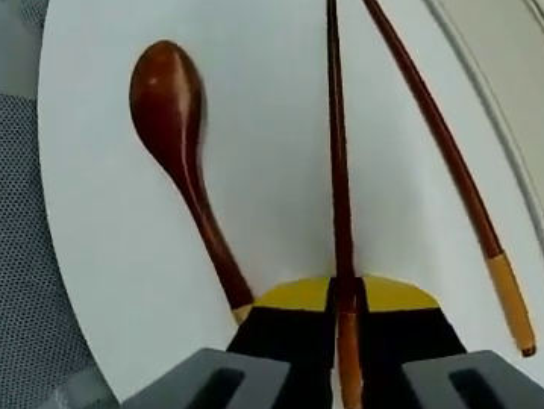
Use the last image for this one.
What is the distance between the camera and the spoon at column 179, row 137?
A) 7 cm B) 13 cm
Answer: B
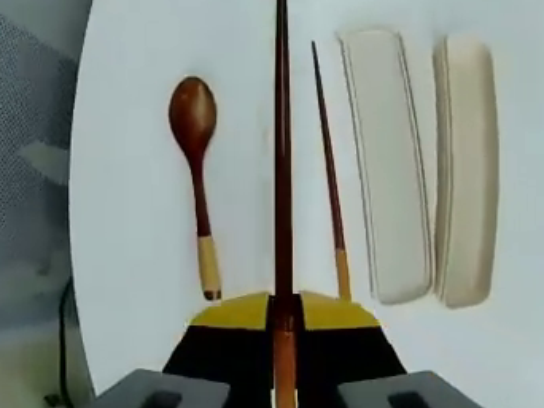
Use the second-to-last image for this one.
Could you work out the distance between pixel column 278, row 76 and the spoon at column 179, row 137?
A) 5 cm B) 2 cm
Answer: A
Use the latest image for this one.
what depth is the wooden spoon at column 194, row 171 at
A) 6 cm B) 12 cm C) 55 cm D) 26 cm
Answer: D
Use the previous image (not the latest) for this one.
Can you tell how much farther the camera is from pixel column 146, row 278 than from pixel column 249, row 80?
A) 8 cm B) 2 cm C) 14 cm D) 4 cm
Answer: B
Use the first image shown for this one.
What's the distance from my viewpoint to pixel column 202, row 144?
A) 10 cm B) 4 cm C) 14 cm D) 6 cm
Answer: C
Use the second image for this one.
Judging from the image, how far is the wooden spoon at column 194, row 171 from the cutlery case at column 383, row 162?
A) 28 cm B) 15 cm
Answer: B
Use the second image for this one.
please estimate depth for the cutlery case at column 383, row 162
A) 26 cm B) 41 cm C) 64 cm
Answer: A
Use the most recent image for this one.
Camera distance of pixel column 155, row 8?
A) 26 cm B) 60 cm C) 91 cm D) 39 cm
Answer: A
